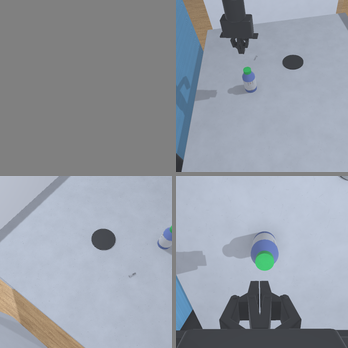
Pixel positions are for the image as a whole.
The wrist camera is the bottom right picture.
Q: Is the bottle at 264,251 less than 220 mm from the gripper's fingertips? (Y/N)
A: Y
